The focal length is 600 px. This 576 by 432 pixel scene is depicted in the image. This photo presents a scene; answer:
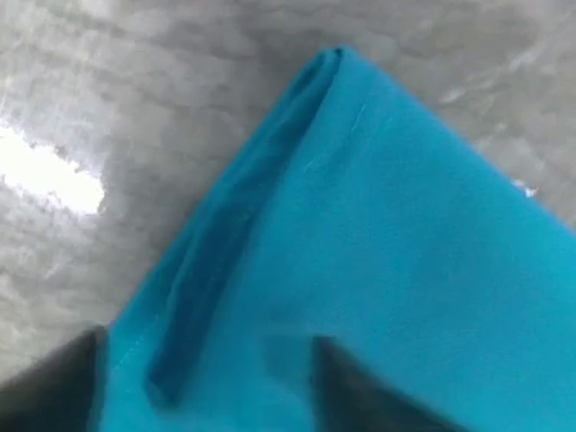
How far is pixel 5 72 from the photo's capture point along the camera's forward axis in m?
0.152

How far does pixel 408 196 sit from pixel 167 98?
2.79 inches

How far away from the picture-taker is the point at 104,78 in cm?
15.6

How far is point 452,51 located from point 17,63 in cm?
11.2

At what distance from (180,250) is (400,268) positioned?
0.064 meters

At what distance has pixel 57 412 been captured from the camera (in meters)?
0.102

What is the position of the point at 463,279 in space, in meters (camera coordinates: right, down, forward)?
(0.051, 0.019, 0.181)

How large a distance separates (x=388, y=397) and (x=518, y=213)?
9.7cm

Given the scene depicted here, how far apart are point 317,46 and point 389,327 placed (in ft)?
0.275

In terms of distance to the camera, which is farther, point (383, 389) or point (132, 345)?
point (132, 345)

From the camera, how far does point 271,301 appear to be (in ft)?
0.578

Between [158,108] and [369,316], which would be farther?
[369,316]

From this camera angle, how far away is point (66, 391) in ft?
0.352

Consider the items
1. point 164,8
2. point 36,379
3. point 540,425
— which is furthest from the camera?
point 540,425

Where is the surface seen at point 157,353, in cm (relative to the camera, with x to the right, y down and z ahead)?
(-4.0, 4.2, 17.7)

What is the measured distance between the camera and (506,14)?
16.3cm

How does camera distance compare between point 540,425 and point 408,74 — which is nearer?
point 408,74

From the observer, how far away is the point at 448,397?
0.194m

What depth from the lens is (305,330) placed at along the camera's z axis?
18.0 centimetres

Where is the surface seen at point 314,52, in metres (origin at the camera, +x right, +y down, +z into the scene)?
(0.006, -0.042, 0.160)

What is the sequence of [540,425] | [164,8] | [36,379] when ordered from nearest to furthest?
1. [36,379]
2. [164,8]
3. [540,425]

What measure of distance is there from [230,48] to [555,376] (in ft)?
0.469

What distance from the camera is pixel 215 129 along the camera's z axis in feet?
0.536
